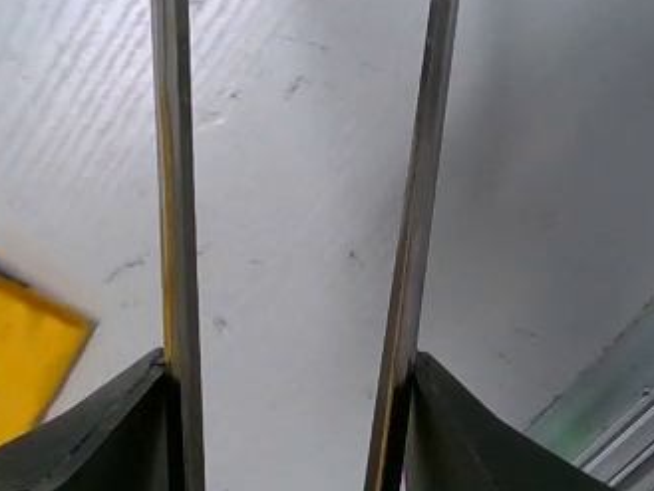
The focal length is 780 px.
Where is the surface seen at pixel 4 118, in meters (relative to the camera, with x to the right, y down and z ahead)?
(-0.101, -0.040, 0.245)

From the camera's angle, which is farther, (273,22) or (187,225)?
(187,225)

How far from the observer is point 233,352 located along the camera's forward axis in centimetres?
26.6

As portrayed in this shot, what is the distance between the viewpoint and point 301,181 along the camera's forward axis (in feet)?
0.793

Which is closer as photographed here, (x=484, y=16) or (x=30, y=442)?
(x=30, y=442)

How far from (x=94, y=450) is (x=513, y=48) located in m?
0.171

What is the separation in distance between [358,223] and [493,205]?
1.64 inches

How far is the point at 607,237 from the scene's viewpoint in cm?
23.8

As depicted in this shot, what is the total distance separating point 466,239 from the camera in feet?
0.795

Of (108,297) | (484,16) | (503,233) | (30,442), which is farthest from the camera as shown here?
(108,297)

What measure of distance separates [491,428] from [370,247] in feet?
0.479

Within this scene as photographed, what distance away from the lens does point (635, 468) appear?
0.268 meters

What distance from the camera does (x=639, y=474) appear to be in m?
0.268

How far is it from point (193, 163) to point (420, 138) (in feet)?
0.230

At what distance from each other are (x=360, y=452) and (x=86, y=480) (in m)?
0.195

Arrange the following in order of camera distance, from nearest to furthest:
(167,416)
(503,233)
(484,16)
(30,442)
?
1. (30,442)
2. (167,416)
3. (484,16)
4. (503,233)

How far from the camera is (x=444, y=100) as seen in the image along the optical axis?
22.7 cm

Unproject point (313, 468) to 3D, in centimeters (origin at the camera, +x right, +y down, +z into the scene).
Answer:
(-0.5, 8.1, 27.9)

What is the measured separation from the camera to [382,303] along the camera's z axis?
253 mm

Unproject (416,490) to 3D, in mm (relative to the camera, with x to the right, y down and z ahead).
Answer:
(15, 41, 128)

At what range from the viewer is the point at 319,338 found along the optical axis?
0.260 metres

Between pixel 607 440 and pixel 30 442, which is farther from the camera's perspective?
pixel 607 440

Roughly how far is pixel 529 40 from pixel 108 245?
145 millimetres
